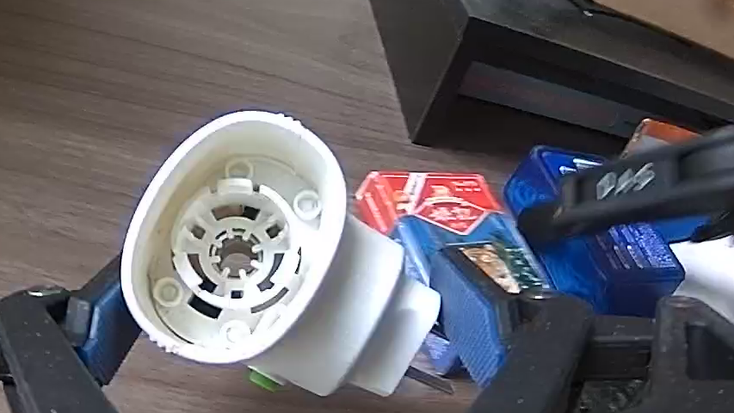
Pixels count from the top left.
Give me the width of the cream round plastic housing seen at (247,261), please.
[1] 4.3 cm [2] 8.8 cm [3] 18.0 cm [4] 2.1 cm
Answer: [1] 4.3 cm
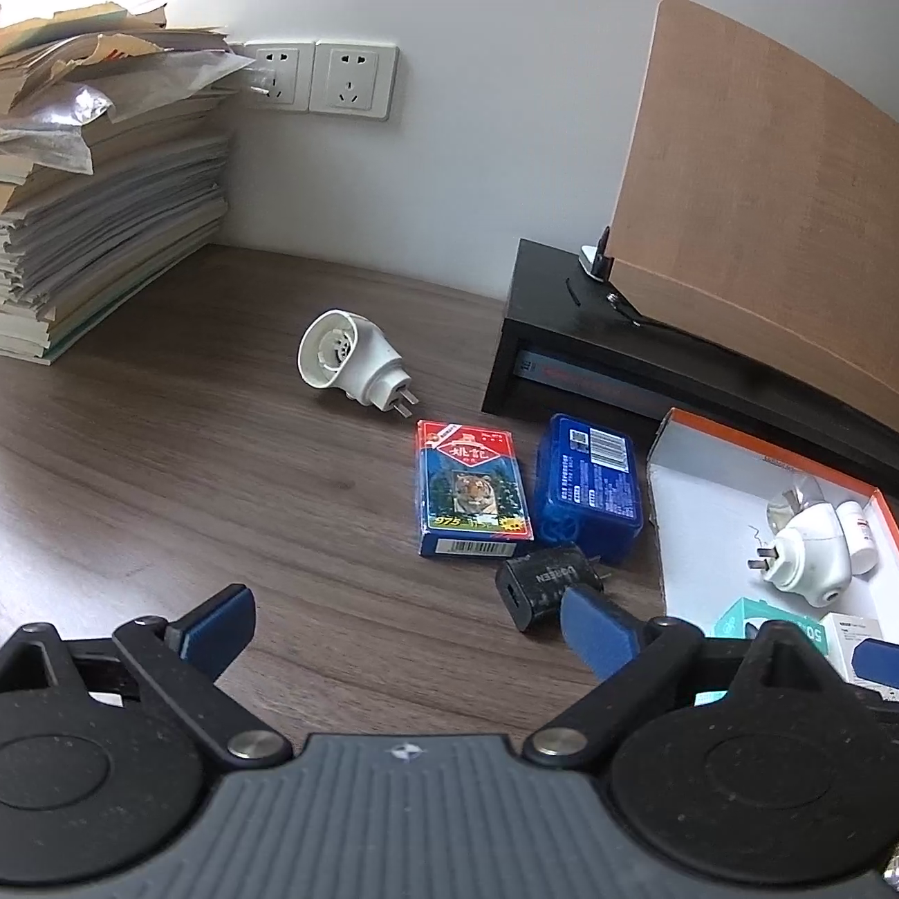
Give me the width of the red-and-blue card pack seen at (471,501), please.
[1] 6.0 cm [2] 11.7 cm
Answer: [1] 6.0 cm
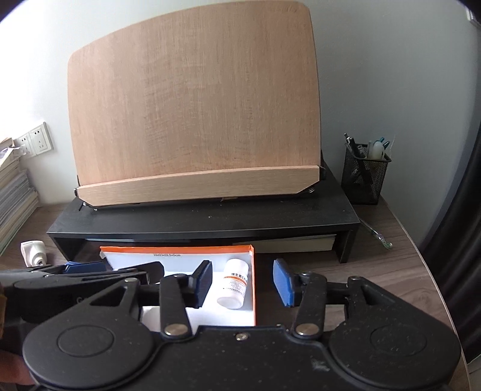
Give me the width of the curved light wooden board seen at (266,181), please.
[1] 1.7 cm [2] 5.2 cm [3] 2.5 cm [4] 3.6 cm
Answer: [4] 3.6 cm
